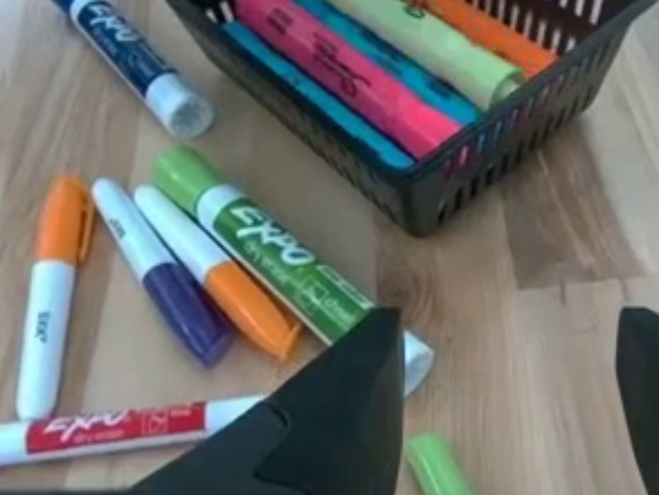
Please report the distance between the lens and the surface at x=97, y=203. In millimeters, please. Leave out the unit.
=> 261
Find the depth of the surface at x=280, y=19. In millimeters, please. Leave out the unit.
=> 264
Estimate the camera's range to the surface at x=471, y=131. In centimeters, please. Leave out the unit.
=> 20.1
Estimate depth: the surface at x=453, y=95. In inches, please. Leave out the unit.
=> 9.4
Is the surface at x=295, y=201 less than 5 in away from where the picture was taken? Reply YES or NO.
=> NO
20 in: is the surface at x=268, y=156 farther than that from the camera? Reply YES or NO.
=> NO
